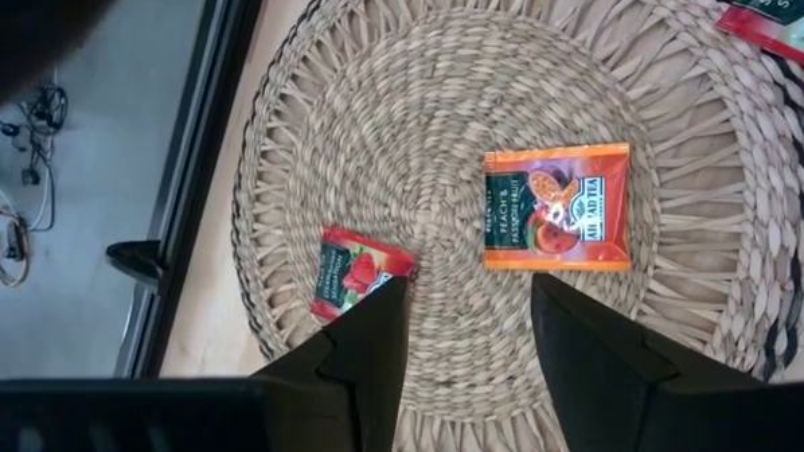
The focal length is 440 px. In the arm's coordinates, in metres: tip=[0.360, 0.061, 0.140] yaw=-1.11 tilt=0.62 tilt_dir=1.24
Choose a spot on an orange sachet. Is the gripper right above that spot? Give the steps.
Orange sachet: at (557, 206)
Spot straight below the gripper: (569, 274)
Error right in the image: about -0.003 m
Error up in the image: about 0.036 m
Image right, in the arm's axes = (cos(yaw), sin(yaw)) = (cos(-1.11), sin(-1.11)) = (0.445, -0.896)
Image up, in the arm's axes = (-sin(yaw), cos(yaw)) = (0.896, 0.445)
Move = error right * image right + error up * image up = -0.003 * (0.445, -0.896) + 0.036 * (0.896, 0.445) = (0.031, 0.019) m
Goal = tip + move = (0.360, 0.061) + (0.031, 0.019) = (0.391, 0.080) m
Length of the move = sqrt(0.031^2 + 0.019^2) = 0.036 m
Lined up (within 0.02 m)? 0.036 >= 0.02, so no
